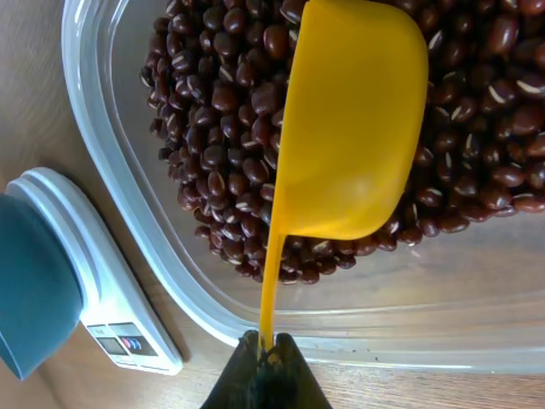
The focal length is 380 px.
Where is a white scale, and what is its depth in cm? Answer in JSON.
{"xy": [118, 316], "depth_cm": 34.1}
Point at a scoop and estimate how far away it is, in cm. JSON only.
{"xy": [358, 78], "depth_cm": 8.5}
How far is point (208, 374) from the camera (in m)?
0.324
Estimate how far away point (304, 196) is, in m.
0.088
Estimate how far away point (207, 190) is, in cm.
12.1
